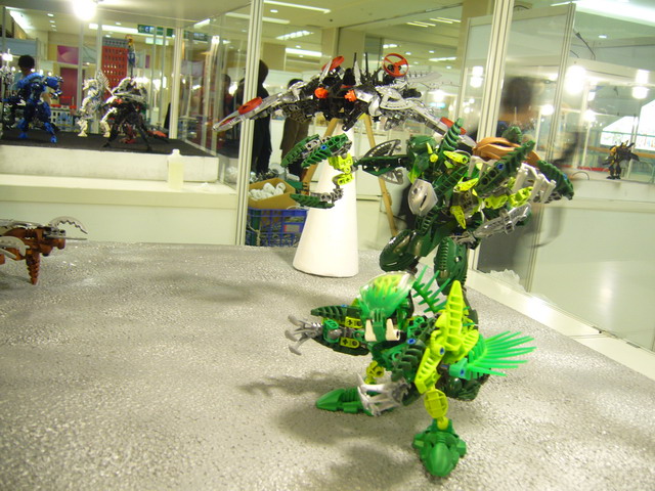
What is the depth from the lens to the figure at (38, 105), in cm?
242.0
